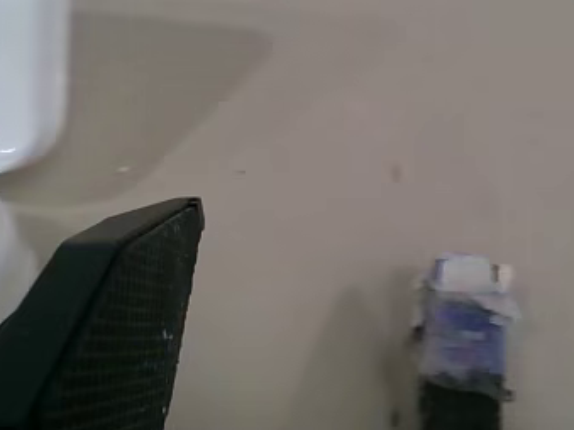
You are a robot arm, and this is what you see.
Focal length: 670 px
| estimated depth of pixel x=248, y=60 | 9.2 in |
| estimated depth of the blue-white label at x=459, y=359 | 5.5 in |
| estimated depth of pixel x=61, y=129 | 8.0 in |
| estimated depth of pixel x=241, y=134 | 8.0 in |
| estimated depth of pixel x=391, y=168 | 7.4 in |
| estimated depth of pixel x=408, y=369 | 5.6 in |
